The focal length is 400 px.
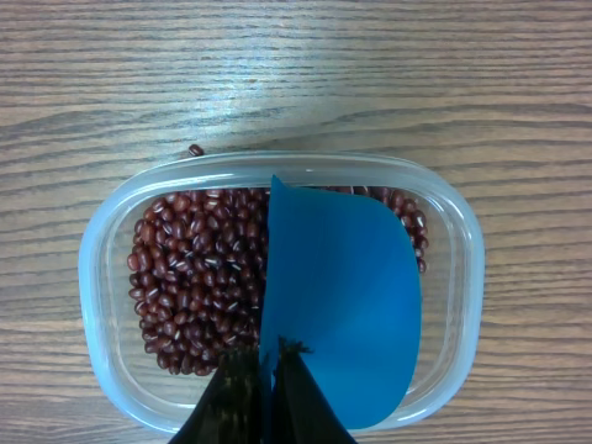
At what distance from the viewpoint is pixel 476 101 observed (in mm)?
220

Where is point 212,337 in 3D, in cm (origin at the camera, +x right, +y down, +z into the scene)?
(-3.8, 5.2, 17.9)

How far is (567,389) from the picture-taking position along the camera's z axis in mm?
267

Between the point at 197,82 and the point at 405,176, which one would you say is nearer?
the point at 405,176

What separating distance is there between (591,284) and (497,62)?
146 millimetres

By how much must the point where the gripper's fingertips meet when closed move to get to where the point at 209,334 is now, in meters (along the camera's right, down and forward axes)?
(-0.034, 0.017, 0.084)

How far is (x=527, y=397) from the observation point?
10.46 inches

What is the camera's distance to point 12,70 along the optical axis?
0.20 m

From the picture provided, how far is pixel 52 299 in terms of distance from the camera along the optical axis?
0.734ft

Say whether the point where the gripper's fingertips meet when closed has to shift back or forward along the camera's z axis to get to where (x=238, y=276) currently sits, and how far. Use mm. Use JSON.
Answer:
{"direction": "forward", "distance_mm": 82}

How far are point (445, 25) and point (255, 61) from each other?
0.328ft

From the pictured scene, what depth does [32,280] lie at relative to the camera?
22.0 cm

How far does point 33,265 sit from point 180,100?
126 millimetres

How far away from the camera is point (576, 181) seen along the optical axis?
23.5 cm

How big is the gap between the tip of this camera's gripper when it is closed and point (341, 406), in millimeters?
45

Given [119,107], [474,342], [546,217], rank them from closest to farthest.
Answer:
1. [474,342]
2. [119,107]
3. [546,217]

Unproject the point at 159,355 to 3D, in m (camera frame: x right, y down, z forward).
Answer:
(-0.064, 0.063, 0.183)

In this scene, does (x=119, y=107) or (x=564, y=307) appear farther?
(x=564, y=307)

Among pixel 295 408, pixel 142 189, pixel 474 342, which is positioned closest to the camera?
pixel 295 408

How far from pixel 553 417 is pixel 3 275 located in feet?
1.16

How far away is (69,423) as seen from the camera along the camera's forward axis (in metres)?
0.24

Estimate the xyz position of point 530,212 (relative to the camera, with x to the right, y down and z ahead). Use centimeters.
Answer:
(13.5, -0.5, 23.7)

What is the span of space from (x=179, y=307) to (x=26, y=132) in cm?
12.8

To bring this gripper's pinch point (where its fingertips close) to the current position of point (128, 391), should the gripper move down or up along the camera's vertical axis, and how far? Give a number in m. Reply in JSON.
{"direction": "down", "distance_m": 0.037}

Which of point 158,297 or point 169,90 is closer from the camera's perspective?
point 158,297

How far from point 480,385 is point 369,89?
19.7cm

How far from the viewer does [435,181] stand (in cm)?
15.5
